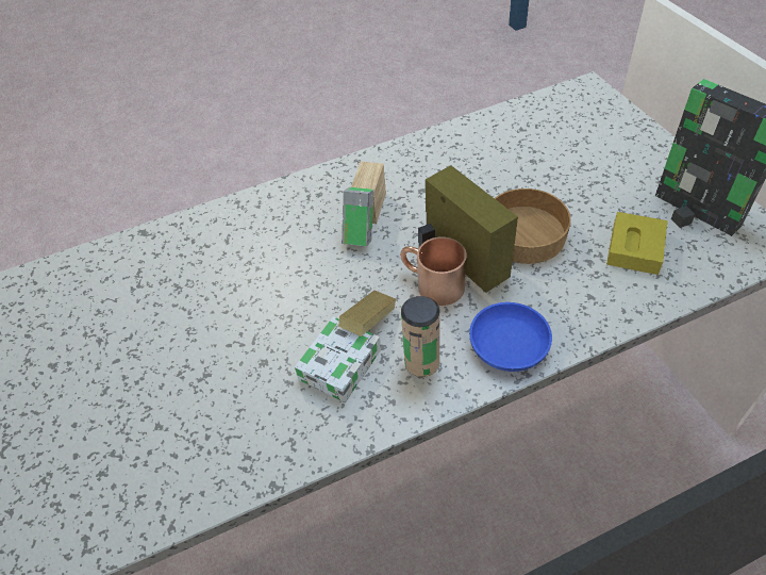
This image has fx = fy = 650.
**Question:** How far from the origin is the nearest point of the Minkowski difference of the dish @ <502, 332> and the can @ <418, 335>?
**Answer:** 50 millimeters.

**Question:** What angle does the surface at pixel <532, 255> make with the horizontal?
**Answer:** 87 deg.

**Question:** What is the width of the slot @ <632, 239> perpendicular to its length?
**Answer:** 22 millimeters.

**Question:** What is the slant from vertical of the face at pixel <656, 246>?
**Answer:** 90 deg.

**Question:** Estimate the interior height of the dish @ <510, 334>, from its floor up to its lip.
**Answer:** 21 millimeters.

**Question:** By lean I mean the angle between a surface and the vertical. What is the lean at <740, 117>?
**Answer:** 0 deg.

